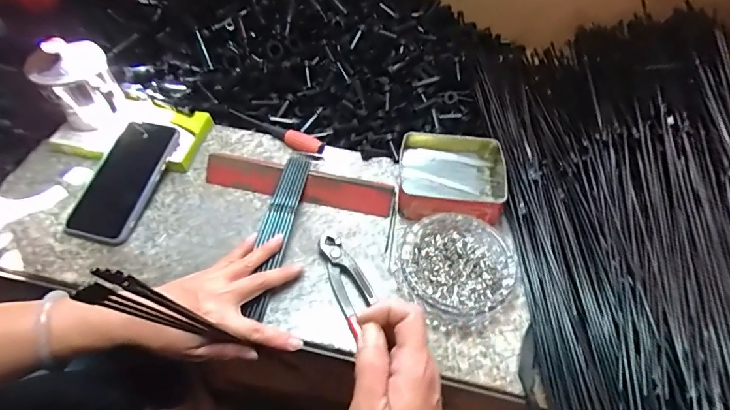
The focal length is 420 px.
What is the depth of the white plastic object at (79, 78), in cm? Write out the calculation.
Endpoints: (41, 43), (109, 121)
True size ≈ 12.7 cm
Apparent size = √((109 − 41)² + (121 − 43)²) = 103 px
Depth = focal length × true size ÷ apparent size = 420 × 12.7 ÷ 103 = 51.8 cm
